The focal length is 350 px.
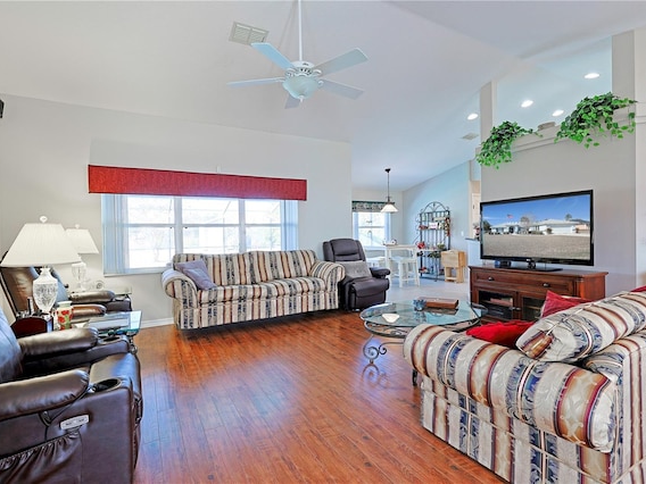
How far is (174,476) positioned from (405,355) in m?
1.31

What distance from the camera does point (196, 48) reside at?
3307mm

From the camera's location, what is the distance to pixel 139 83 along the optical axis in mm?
3722

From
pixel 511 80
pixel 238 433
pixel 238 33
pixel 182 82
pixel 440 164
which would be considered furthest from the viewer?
pixel 440 164

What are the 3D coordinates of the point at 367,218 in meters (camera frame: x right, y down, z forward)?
(1.22, -0.63, 9.61)

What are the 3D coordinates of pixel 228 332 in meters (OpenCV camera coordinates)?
(-1.14, 1.08, 4.19)

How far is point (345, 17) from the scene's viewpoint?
3178 millimetres

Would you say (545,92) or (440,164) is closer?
(545,92)

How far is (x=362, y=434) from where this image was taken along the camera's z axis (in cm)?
202

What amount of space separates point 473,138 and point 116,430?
22.7ft

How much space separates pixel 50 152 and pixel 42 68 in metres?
0.95

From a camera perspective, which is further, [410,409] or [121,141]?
[121,141]

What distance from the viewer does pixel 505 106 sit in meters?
5.32

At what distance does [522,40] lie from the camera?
3.69 m

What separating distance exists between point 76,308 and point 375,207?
24.9ft

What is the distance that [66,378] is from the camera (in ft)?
4.26

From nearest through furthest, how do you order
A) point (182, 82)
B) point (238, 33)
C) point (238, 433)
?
point (238, 433) < point (238, 33) < point (182, 82)

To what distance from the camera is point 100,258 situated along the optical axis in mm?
4190

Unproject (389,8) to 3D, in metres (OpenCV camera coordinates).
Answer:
(0.60, -2.11, 3.19)

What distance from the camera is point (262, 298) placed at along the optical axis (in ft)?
14.2

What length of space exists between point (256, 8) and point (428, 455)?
11.3 feet

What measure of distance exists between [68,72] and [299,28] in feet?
7.69
